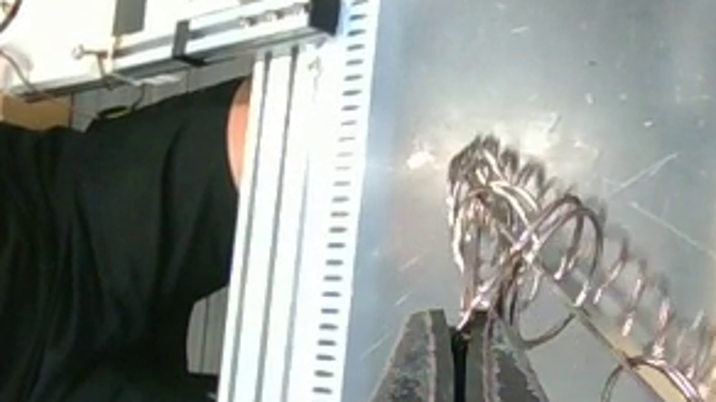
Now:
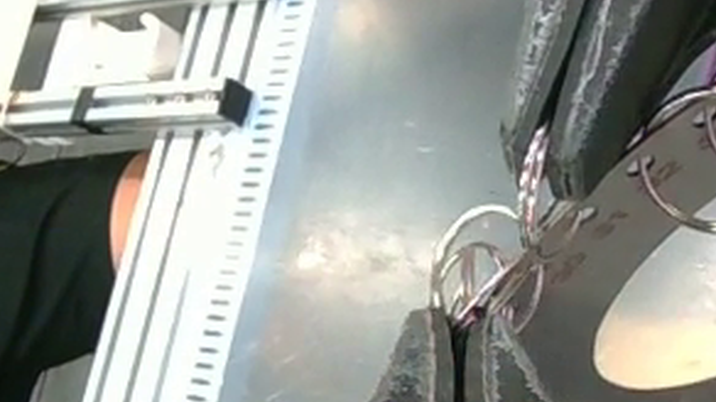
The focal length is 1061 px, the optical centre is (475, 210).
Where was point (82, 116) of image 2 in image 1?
[182, 50]
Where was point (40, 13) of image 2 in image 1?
out of view
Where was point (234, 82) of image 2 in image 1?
out of view
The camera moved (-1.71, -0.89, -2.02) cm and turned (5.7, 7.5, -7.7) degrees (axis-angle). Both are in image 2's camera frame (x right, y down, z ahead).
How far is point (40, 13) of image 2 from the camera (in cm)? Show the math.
Same point in image 1: out of view, so can't triangulate
Estimated depth: about 92.3 cm
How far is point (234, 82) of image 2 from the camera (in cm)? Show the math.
Same point in image 1: out of view, so can't triangulate
Estimated depth: about 76.5 cm
